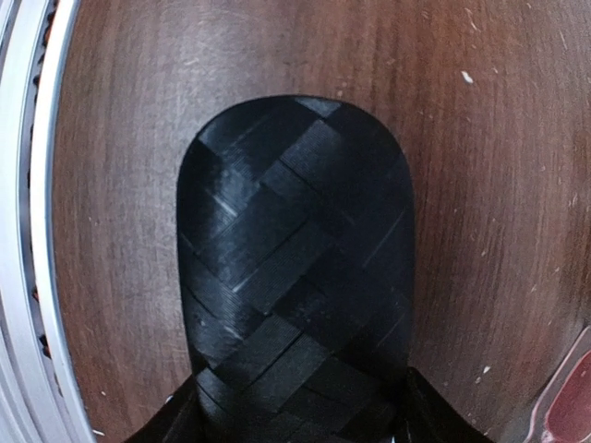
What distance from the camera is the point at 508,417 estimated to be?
0.117m

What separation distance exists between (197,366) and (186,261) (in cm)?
2.7

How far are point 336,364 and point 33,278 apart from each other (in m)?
0.128

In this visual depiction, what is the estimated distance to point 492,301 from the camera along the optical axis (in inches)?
4.21

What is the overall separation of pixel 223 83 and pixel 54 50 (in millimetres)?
81

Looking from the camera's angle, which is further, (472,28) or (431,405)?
(472,28)

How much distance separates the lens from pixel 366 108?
9.6 cm

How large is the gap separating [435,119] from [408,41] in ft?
0.098

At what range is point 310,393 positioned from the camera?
6.7 cm

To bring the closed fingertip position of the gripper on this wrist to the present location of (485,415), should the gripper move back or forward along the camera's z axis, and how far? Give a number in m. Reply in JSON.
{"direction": "forward", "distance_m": 0.023}

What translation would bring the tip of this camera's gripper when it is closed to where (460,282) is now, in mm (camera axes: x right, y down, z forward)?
(58, -31, 13)

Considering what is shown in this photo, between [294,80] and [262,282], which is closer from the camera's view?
[262,282]

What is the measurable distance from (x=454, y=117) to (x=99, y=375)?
0.580ft

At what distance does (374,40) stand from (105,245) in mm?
120

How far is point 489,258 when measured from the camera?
0.104 meters

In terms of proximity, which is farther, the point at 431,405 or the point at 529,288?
the point at 529,288

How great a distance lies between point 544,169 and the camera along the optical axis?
10.1cm

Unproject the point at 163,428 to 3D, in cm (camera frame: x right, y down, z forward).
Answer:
(-3.3, 5.0, 5.9)

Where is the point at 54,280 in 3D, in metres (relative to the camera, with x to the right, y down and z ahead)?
(-0.102, 0.025, 0.100)

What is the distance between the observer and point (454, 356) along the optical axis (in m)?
0.109

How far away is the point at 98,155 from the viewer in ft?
0.312

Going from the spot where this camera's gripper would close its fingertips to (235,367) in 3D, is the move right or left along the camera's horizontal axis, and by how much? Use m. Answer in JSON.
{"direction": "left", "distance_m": 0.016}

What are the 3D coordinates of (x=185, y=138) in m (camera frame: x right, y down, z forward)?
(-0.038, -0.026, 0.096)

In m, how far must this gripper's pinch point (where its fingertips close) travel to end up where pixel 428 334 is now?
0.051

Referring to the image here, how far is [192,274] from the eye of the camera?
0.219 feet
